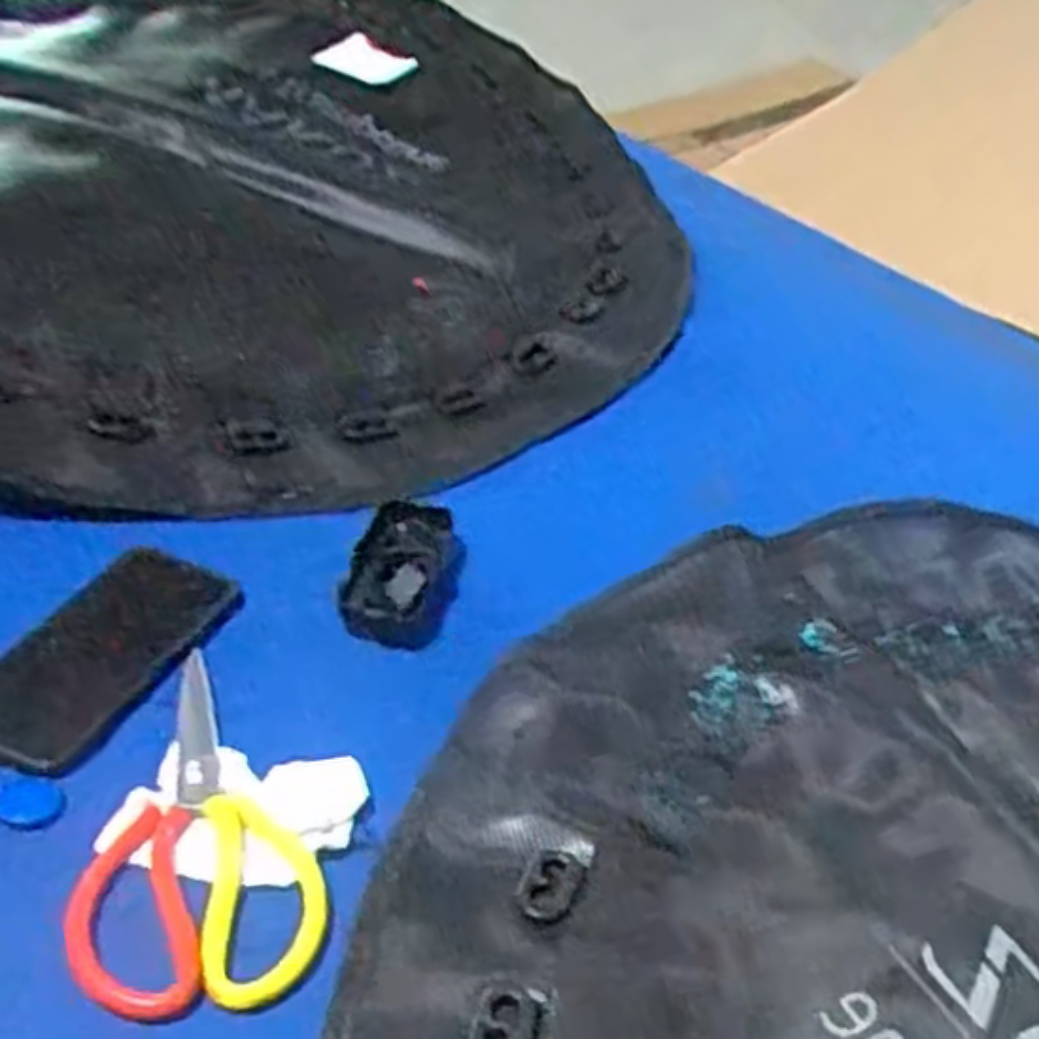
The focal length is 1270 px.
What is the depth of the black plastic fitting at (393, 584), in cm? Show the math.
Edge pixels: (430, 504), (374, 643)
True size ~ 8.8 cm
Size in the image = sqrt((430 - 374)**2 + (643 - 504)**2) = 150 px
Depth = focal length * true size / size in the image = 1270 * 8.8 / 150 = 74.5 cm
